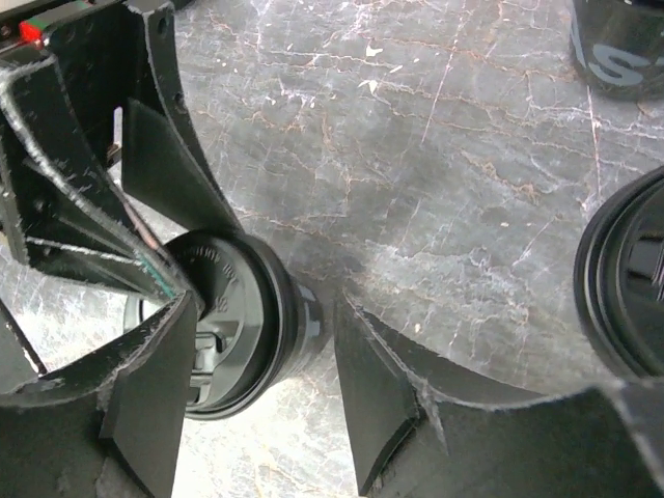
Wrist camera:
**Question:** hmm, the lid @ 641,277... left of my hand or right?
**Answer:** right

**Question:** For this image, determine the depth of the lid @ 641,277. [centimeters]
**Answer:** roughly 13.2cm

